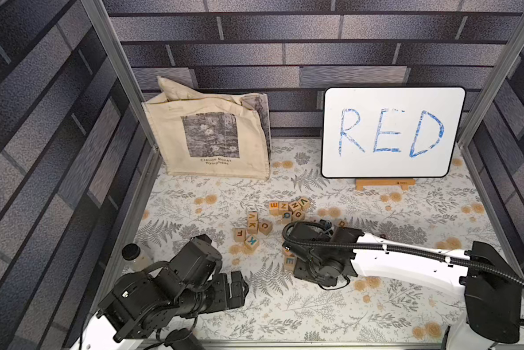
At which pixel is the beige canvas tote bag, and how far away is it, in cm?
(194, 131), 100.8 cm
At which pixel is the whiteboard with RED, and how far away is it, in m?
(397, 131), 0.984 m
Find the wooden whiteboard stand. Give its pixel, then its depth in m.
(360, 183), 1.068 m
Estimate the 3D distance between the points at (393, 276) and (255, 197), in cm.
61.8
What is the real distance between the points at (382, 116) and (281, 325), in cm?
64.8
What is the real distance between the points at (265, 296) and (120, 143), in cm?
66.3
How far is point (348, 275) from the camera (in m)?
0.579
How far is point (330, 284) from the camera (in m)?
0.728
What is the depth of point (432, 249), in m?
0.502
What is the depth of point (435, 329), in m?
0.810
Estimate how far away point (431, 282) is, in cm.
48.8
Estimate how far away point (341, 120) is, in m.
0.970
